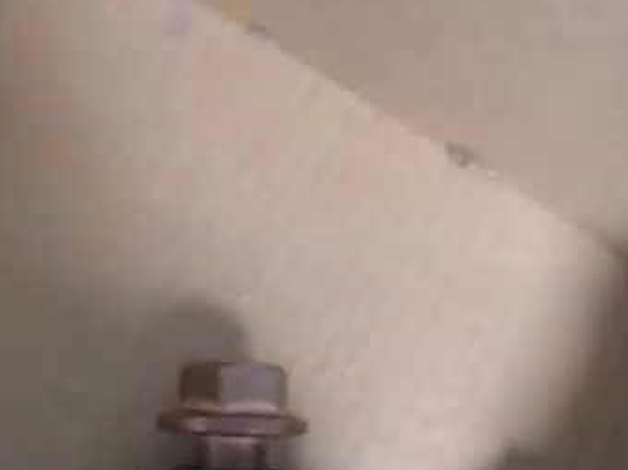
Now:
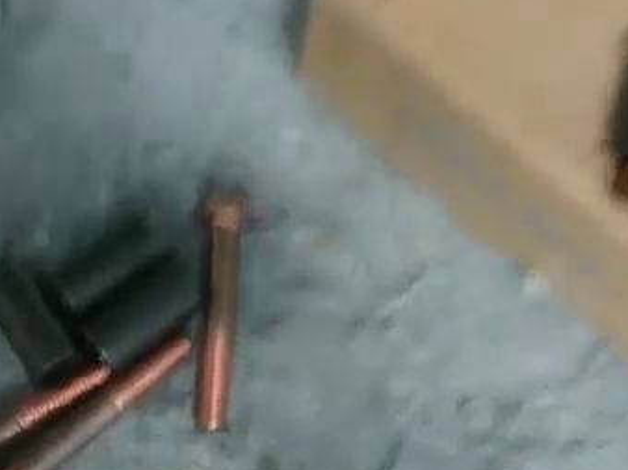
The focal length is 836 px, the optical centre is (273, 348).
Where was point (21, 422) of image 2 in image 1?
out of view
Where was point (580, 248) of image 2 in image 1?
out of view
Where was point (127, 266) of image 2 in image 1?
out of view
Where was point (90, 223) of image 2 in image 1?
out of view
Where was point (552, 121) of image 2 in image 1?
out of view
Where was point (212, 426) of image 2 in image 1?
out of view
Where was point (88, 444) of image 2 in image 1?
out of view
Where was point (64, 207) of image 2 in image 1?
out of view
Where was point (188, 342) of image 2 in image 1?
out of view
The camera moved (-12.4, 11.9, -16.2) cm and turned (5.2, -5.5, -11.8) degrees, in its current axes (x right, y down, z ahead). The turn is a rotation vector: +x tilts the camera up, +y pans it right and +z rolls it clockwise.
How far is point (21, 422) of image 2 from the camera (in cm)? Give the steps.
Match in image 1: out of view, so can't triangulate
Depth ≈ 23.8 cm
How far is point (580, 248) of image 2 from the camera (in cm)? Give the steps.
Match in image 1: out of view, so can't triangulate
Depth ≈ 23.7 cm
